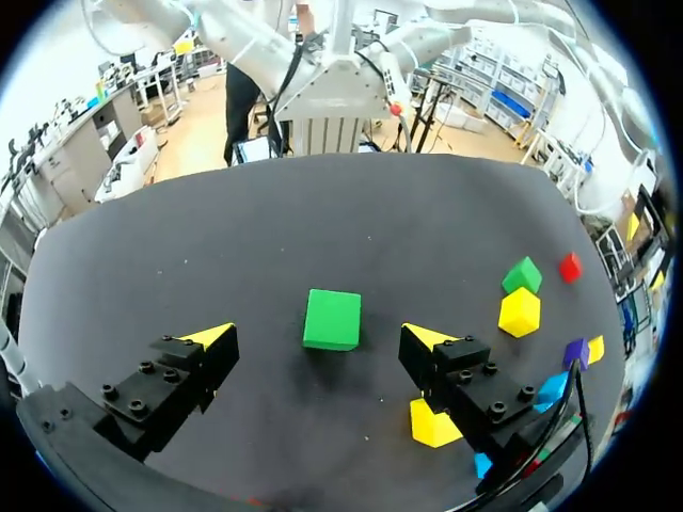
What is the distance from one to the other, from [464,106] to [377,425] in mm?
3882

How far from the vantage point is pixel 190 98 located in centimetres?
239.2

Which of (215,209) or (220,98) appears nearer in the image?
(215,209)

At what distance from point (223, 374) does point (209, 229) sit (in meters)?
0.134

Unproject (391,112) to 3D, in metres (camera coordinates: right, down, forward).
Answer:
(0.146, -0.308, 0.431)

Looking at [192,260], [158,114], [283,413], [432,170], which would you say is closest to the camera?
[283,413]

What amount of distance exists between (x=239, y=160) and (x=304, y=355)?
97.1cm

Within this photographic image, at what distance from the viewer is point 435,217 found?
0.692ft

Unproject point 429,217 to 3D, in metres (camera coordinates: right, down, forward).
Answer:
(0.104, -0.031, 0.210)

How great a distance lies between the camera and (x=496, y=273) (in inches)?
7.03

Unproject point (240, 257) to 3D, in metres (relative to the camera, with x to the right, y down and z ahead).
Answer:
(-0.067, 0.007, 0.167)

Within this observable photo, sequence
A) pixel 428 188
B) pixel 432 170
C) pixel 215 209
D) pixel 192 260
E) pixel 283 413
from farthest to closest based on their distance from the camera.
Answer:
1. pixel 432 170
2. pixel 428 188
3. pixel 215 209
4. pixel 192 260
5. pixel 283 413

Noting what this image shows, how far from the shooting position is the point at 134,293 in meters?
0.137

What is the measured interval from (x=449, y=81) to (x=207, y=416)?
5.215 ft

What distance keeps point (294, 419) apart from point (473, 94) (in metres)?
5.354

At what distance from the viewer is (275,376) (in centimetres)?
12.3

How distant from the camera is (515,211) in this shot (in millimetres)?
240

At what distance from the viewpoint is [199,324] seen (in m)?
0.135

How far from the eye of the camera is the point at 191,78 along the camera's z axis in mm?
2499

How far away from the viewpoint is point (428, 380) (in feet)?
0.227

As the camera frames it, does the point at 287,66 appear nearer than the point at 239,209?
No

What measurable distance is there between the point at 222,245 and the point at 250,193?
6.3cm

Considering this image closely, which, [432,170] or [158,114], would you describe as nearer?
[432,170]
